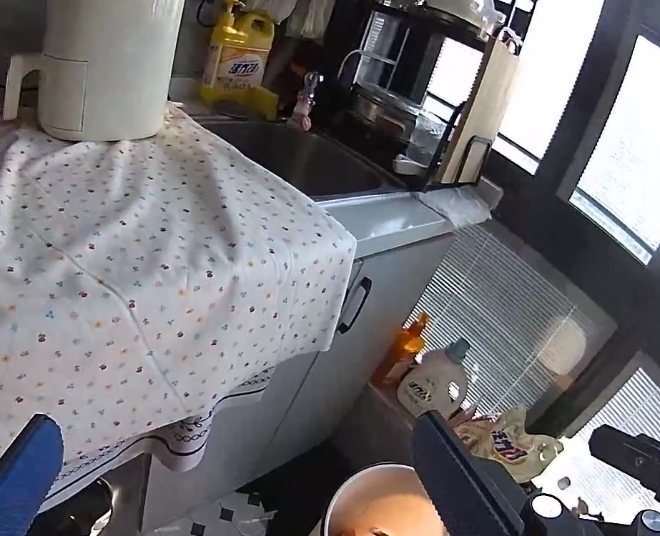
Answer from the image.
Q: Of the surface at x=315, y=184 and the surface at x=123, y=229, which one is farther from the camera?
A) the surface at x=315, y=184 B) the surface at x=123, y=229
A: A)
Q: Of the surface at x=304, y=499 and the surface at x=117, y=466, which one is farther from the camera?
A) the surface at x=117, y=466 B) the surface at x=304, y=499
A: B)
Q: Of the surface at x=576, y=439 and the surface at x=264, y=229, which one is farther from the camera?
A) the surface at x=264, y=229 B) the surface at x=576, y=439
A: B)
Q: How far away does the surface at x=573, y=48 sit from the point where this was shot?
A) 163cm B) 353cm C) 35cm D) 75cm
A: D)
